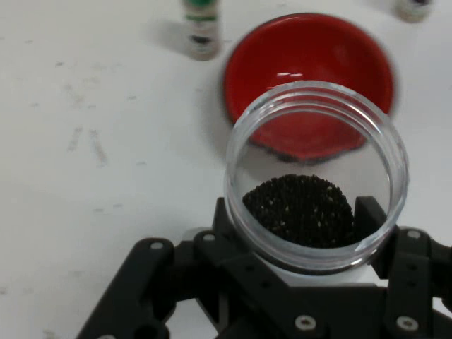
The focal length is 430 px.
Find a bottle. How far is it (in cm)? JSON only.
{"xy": [201, 12], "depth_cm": 40.1}
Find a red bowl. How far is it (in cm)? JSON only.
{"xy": [304, 46], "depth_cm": 42.4}
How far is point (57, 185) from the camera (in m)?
0.423
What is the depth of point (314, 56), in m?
0.429
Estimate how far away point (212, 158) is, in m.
0.426
